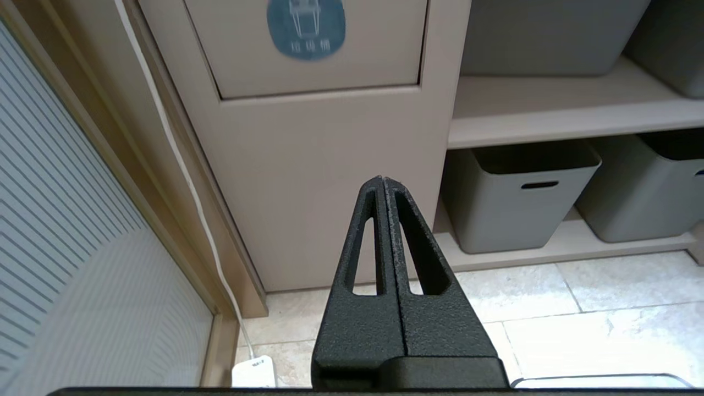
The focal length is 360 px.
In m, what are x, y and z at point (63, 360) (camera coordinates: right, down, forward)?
(-0.315, 0.173, 0.387)

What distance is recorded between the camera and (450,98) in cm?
55.9

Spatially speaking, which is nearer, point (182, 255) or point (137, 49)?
point (137, 49)

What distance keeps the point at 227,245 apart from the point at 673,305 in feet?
3.491

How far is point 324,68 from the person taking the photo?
1.720 feet

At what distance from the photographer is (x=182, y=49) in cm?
47.1

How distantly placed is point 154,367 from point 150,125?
37.6cm

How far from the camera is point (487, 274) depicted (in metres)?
0.958

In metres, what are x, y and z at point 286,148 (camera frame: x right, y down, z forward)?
(-0.110, -0.092, 0.609)

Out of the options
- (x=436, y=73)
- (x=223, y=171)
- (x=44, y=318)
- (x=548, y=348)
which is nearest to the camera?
(x=44, y=318)

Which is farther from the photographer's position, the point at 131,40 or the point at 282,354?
the point at 282,354

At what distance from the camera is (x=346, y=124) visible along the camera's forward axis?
1.908 feet

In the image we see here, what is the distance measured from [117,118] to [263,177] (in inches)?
9.61

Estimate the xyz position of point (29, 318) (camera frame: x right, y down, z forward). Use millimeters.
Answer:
(-319, 116, 351)

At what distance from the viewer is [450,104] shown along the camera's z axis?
0.566m

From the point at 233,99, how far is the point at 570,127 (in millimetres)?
595

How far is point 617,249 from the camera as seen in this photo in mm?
947

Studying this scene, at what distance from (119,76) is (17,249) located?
23.1 cm

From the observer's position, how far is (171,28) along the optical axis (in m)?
0.451

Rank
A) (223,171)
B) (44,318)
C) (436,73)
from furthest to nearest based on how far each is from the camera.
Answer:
(223,171) → (436,73) → (44,318)

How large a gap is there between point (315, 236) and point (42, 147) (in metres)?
0.501

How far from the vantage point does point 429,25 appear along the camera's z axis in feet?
1.565

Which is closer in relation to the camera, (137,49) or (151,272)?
(137,49)
